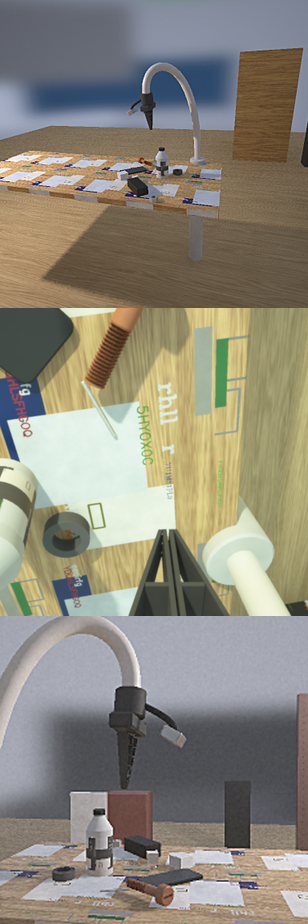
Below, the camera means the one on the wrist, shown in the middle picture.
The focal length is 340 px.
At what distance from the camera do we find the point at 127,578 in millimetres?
448

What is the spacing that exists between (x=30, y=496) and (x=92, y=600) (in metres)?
0.212

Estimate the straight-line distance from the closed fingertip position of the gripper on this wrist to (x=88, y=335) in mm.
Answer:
224

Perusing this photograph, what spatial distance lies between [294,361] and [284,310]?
0.544 ft

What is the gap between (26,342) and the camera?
0.909 feet

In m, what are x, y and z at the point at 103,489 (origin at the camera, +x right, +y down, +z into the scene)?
(-0.056, 0.031, 0.372)

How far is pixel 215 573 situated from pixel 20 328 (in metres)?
0.358

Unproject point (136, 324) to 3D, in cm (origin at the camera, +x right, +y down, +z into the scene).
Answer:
(-1.5, -11.9, 29.4)

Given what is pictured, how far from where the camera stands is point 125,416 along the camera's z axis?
1.095 ft

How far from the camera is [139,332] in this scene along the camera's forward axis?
29.8cm

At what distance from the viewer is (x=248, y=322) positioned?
311 millimetres

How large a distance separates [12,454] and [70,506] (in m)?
0.087

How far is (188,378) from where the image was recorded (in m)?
0.326

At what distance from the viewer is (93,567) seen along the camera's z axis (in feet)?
1.403

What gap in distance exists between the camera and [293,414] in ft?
3.960

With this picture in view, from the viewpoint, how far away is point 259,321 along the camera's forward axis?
3.367ft

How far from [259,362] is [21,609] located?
3.183 ft

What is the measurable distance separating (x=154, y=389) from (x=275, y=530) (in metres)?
1.314

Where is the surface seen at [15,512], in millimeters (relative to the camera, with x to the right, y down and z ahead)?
(-117, 42, 279)
